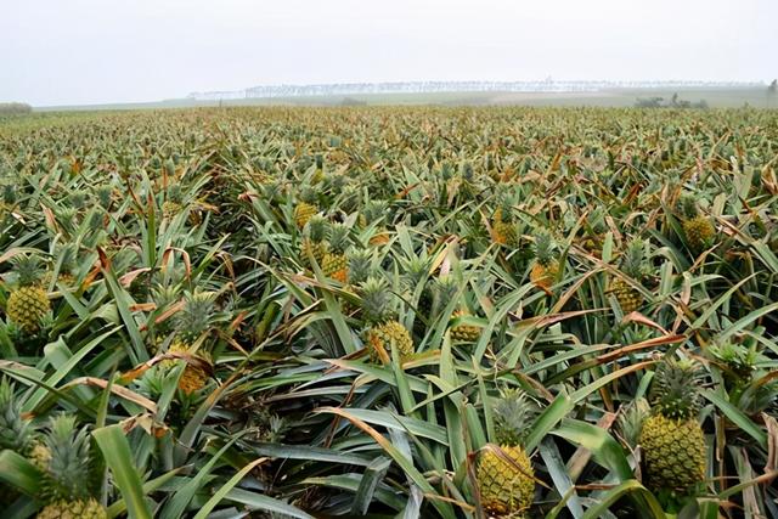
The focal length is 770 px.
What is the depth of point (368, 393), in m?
1.96
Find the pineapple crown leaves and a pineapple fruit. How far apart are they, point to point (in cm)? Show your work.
Pineapple crown leaves: pixel (67, 460), depth: about 130.1 cm
Pineapple fruit: pixel (674, 428), depth: about 157.3 cm
Difference in the image plane: about 112.8 cm
Depth difference = 157.3 - 130.1 = 27.2 cm
Total distance = sqrt(difference in the image plane^2 + depth difference^2) = sqrt(112.8^2 + 27.2^2) = 116.0 cm
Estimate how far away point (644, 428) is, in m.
1.63
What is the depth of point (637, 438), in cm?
165.2
